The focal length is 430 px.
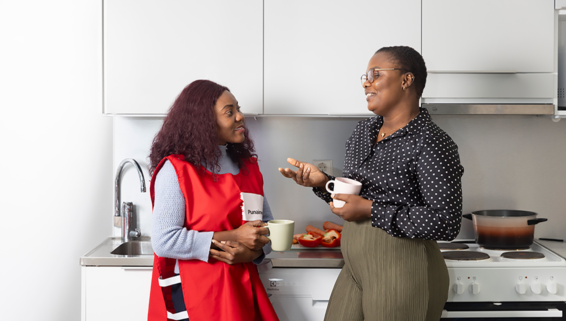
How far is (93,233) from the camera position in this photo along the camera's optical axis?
2.13 meters

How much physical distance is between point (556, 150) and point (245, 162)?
1608 mm

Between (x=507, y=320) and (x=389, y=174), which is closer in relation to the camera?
(x=389, y=174)

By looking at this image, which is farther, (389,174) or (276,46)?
(276,46)

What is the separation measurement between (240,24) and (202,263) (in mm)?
956

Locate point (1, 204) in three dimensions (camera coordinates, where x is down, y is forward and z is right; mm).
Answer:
(210, 2090, -1362)

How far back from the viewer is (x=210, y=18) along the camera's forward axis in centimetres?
174

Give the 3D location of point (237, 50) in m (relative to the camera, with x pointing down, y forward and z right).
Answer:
(-0.45, 1.75, -0.18)

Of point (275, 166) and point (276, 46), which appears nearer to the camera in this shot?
point (276, 46)

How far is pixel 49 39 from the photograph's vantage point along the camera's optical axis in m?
2.07

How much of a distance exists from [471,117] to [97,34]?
1877 mm

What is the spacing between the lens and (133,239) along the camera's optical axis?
2072 millimetres

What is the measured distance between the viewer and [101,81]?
68.2 inches

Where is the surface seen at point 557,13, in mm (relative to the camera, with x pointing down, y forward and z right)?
(-611, 1799, 1142)

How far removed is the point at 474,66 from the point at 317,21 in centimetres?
67

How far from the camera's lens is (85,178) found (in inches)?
83.3

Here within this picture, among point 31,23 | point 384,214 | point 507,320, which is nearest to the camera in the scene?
point 384,214

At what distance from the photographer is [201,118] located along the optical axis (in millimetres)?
1415

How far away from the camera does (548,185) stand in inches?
85.0

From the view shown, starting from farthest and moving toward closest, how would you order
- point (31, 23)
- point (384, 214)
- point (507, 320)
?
point (31, 23) → point (507, 320) → point (384, 214)

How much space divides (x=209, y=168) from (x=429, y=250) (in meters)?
0.75

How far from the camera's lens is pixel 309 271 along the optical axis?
5.49 ft

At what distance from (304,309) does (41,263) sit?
52.9 inches
